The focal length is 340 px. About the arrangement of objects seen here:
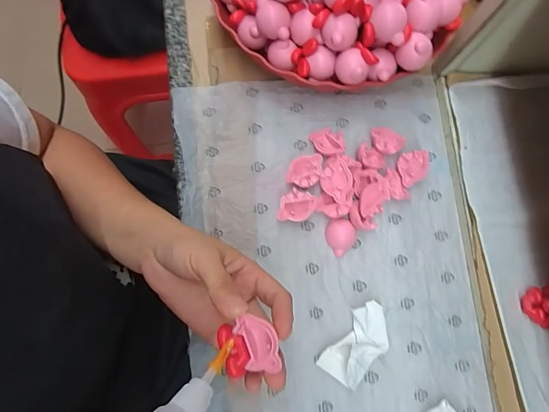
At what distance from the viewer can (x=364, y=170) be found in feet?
0.989

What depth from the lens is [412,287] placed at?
305mm

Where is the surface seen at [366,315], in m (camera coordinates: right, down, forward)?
(0.079, 0.093, 0.288)

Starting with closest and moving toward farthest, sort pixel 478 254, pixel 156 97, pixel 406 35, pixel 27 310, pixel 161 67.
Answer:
pixel 27 310
pixel 406 35
pixel 478 254
pixel 161 67
pixel 156 97

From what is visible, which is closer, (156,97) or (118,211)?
(118,211)

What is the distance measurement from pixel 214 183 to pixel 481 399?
30.4 cm

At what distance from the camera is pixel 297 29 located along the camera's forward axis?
294mm

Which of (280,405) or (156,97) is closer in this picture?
(280,405)

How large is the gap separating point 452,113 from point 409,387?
25.6 cm

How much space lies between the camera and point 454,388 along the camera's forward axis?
0.291 metres

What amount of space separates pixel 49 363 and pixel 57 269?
6.4 centimetres

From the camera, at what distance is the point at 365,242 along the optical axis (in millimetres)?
313

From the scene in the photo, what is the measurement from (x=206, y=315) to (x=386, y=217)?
18.0cm

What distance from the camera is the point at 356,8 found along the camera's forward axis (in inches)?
10.75

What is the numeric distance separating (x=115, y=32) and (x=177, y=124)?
1.337ft

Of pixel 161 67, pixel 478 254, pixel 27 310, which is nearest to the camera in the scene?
pixel 27 310

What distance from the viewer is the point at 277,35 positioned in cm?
29.2

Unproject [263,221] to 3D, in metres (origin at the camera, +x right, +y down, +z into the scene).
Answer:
(-0.009, 0.014, 0.312)

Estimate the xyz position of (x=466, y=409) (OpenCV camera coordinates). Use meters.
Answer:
(0.166, 0.176, 0.288)

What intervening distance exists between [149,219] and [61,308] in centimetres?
8.5

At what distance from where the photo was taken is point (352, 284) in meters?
0.305

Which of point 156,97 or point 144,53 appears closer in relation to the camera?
point 144,53

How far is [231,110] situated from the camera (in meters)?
0.329
